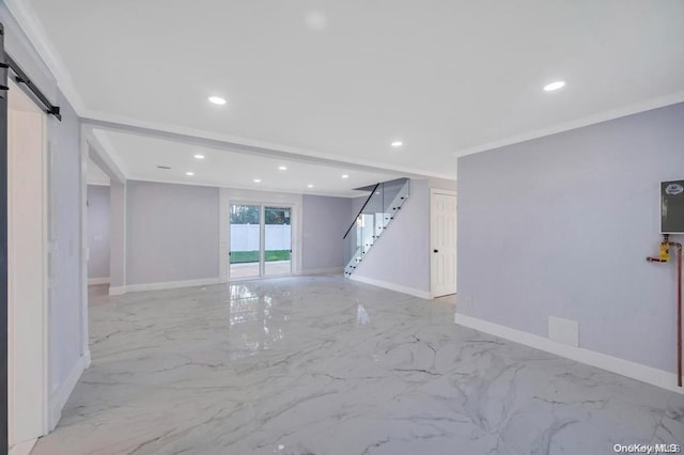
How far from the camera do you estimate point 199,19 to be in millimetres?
1564

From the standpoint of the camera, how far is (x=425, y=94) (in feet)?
7.91

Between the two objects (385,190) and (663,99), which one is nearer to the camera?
(663,99)

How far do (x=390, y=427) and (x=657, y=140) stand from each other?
3271mm

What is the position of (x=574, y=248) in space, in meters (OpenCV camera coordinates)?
(2.41, 0.22, 3.06)

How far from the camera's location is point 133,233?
6336mm

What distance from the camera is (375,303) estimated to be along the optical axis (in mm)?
5414

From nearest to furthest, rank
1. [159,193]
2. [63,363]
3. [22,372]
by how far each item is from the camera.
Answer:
[22,372] < [63,363] < [159,193]

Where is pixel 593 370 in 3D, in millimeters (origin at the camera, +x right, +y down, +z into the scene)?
(2414, 1369, 2836)

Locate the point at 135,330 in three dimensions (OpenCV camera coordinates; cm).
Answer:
(-276, 138, 395)

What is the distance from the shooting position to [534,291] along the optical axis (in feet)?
11.1

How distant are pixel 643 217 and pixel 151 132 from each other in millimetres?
4807

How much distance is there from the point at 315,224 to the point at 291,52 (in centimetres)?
706

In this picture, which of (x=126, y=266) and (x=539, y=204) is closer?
(x=539, y=204)

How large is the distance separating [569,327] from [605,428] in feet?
4.16

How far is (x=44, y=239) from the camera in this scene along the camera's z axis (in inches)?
76.9

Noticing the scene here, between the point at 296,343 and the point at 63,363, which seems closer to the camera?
the point at 63,363

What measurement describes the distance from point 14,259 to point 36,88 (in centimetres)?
106

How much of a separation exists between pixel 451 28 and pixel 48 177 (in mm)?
2682

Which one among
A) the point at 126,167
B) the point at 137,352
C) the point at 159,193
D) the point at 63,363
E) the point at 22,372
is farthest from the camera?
the point at 159,193

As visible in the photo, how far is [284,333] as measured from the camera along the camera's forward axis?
386 centimetres

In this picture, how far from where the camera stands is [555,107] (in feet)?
8.75

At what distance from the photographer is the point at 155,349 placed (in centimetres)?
333
